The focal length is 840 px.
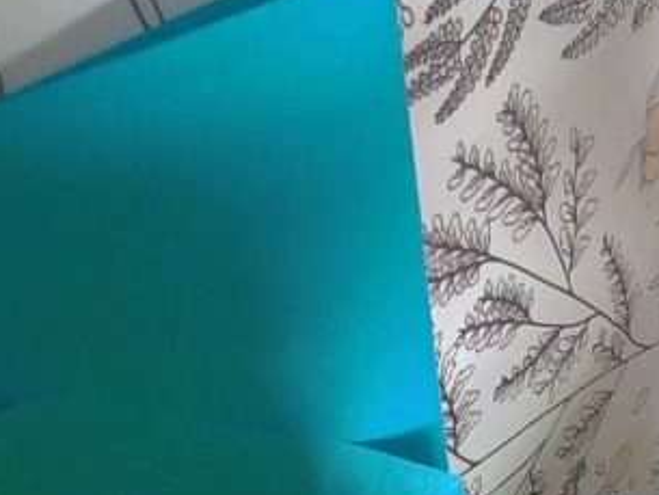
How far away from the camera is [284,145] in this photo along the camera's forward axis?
0.07 meters

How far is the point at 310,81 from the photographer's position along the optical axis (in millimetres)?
74

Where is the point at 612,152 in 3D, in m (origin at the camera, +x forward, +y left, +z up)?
(0.124, -0.042, 0.014)

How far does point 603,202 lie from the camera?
0.415ft

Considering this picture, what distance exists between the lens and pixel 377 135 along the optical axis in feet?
0.27

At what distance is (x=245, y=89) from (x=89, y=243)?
0.70 inches

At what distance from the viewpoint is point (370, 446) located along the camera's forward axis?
9.7 centimetres

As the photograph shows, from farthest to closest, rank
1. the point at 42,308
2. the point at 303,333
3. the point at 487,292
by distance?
1. the point at 487,292
2. the point at 303,333
3. the point at 42,308

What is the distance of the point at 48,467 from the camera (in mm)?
66

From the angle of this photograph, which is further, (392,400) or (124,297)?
(392,400)

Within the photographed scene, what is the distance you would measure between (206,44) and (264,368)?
3.1 cm

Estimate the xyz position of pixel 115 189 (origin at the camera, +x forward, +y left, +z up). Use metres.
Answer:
(0.064, 0.016, 0.004)

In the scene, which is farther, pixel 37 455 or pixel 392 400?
pixel 392 400

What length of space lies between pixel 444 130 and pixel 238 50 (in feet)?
0.11

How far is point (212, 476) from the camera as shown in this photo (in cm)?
7.9

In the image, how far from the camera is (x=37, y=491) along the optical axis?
2.58 inches

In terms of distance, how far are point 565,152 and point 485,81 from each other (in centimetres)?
2.4

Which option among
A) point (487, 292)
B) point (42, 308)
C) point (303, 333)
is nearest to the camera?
point (42, 308)

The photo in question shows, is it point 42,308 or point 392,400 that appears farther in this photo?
point 392,400

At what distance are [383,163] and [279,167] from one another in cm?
1.3

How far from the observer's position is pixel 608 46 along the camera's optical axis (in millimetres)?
115

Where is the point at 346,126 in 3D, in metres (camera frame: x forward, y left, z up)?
(0.078, -0.002, 0.011)

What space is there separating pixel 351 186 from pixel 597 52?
5.0cm
